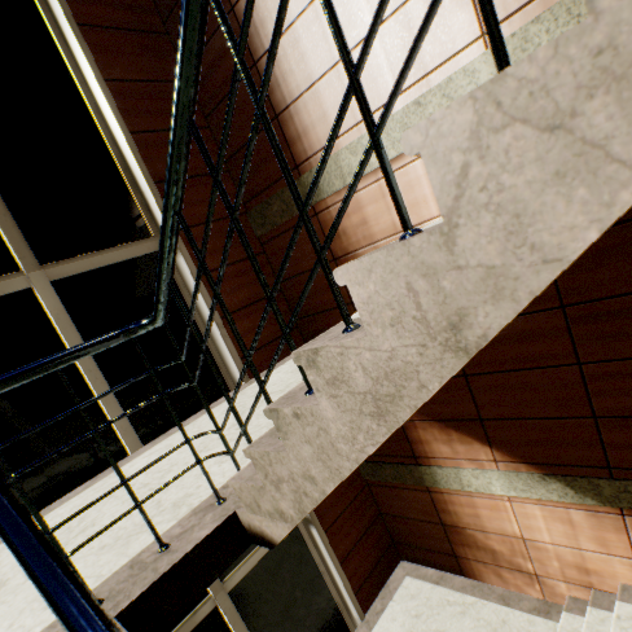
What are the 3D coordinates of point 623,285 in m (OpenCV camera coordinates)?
(2.18, -0.21, 2.88)

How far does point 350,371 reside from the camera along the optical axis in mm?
1061

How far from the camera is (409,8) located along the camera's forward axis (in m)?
3.22

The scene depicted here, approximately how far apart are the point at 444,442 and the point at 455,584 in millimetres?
2147

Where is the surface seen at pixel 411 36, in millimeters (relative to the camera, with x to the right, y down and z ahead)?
(718, -2058, 3280)

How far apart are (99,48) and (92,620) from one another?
5.05 metres

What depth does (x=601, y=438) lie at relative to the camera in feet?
10.9

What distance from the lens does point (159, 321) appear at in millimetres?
1832

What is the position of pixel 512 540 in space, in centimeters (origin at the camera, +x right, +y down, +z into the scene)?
(218, 250, 429)

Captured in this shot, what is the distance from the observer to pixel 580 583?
3.91 meters

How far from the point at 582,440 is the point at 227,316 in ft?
11.3

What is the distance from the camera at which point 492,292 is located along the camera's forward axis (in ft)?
2.45

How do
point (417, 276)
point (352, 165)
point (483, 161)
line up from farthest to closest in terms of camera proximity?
point (352, 165) > point (417, 276) > point (483, 161)

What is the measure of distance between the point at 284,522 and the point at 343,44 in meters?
1.59

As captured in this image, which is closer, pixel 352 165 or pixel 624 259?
pixel 624 259

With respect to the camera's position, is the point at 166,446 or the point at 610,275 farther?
the point at 166,446

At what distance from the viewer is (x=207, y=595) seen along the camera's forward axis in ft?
13.2

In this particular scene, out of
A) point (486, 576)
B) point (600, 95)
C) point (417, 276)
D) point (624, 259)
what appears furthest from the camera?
point (486, 576)

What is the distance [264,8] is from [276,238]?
2085mm

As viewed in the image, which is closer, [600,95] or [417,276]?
[600,95]

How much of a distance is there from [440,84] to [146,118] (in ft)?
9.74

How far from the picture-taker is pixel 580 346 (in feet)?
10.5

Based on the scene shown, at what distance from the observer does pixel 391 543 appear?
5656 millimetres
